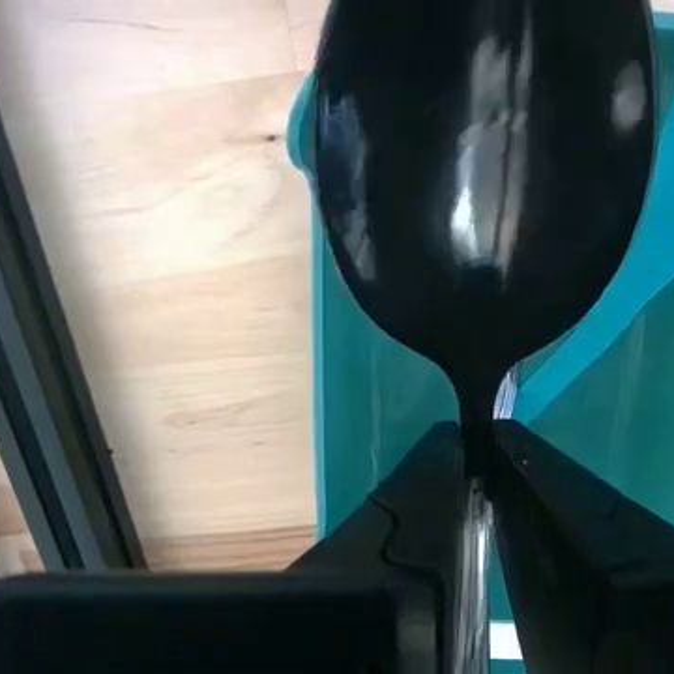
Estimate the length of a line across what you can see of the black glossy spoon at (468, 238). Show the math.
Real span ~ 4.5 cm
Edge pixels: (330, 238), (630, 238)
Span in the image = 630 - 330 = 300 px
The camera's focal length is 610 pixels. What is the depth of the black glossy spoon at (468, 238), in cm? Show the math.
Depth = focal length * real span / span in the image = 610 * 4.5 / 300 = 9.2 cm
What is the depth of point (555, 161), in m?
0.086
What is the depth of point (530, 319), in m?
0.095
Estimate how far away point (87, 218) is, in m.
0.172
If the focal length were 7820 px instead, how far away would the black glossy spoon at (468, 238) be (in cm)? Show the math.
Depth = focal length * real span / span in the image = 7820 * 4.5 / 300 = 117.3 cm
